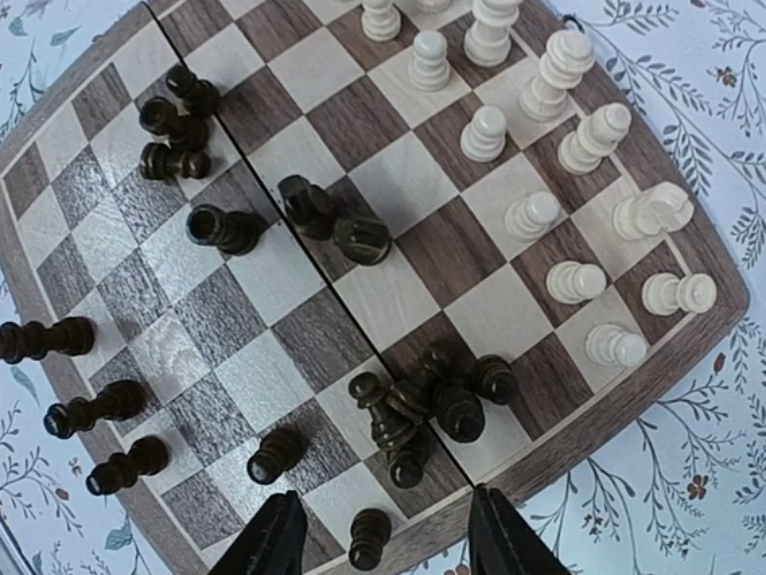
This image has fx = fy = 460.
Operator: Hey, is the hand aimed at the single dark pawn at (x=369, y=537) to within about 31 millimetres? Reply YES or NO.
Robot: NO.
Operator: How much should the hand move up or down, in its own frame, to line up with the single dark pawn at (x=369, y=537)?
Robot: Down: 60 millimetres.
